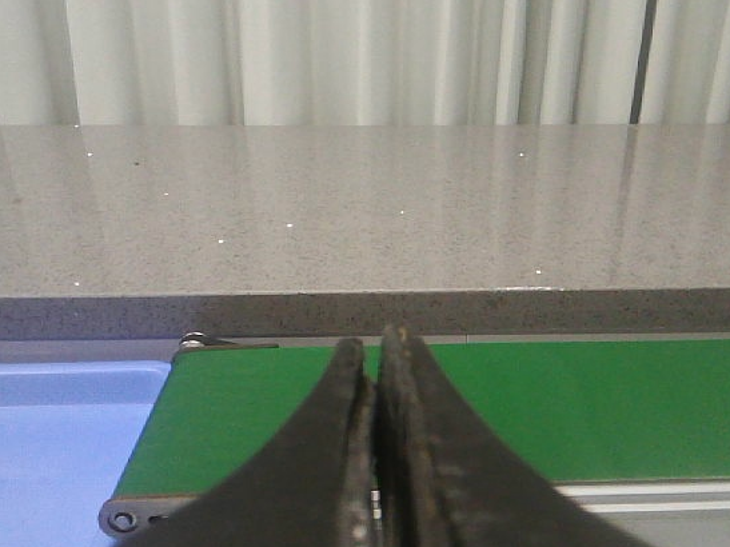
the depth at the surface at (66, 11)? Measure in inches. 41.4 inches.
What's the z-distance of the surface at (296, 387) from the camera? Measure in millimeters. 466 millimeters.
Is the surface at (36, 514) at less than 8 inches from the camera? No.
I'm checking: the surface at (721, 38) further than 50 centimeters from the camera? Yes.
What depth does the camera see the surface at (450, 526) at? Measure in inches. 2.6 inches.
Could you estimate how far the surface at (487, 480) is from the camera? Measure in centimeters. 7.4 centimeters.
